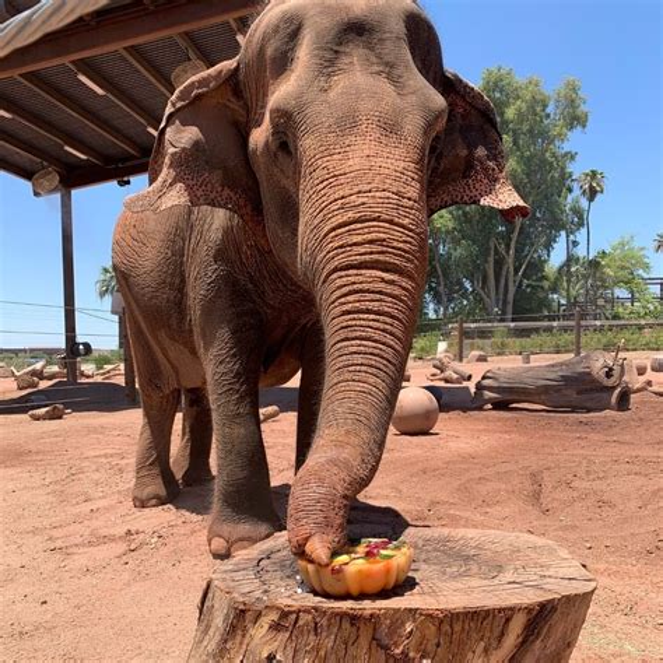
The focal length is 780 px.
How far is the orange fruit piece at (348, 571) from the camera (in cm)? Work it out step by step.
Edges: (304, 584), (412, 549)
Real size ≈ 28.2 cm
Size in the image = sqrt((412 - 304)^2 + (584 - 549)^2) = 114 px
Distance = focal length * real size / size in the image = 780 * 28.2 / 114 = 192.9 cm
